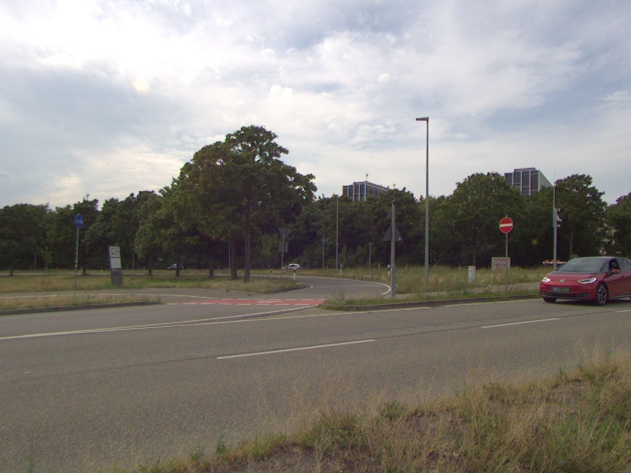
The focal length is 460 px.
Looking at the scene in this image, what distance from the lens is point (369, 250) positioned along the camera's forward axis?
71.0 meters

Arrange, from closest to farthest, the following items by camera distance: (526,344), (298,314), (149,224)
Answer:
(526,344)
(298,314)
(149,224)

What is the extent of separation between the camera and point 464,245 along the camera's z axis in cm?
7403

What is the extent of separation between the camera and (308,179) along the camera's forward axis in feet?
114

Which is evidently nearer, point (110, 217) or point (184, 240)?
point (184, 240)

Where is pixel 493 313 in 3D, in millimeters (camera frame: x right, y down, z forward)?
(4492, 1870, 11829)

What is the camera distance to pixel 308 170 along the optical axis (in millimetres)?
33372

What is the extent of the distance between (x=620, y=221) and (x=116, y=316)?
6795 cm

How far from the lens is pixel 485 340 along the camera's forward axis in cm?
793

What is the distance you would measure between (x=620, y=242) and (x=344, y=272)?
1644 inches

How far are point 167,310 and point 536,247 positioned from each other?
61.6 m

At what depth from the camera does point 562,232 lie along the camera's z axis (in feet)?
192

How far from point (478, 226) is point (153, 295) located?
55603 mm

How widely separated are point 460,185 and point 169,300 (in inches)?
1987

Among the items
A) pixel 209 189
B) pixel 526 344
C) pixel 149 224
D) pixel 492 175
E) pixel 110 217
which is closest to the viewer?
pixel 526 344

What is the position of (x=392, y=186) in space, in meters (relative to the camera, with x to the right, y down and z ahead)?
(11.28, -7.20, 68.71)

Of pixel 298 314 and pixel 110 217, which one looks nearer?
pixel 298 314

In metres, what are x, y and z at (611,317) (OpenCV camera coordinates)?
(6.93, 1.83, 11.12)

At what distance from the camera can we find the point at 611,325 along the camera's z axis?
9.86 m

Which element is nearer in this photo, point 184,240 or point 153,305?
point 153,305

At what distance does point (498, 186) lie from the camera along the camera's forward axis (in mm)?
59015

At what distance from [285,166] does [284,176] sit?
970 mm

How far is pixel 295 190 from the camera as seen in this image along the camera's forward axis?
3213cm
